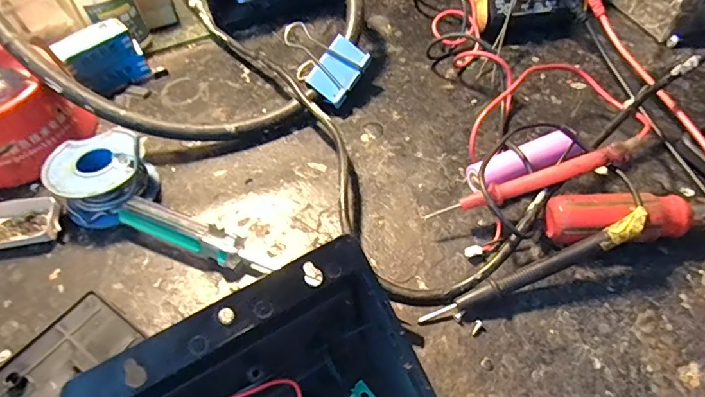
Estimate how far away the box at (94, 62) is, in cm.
33.2
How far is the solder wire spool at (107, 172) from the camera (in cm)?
26.3
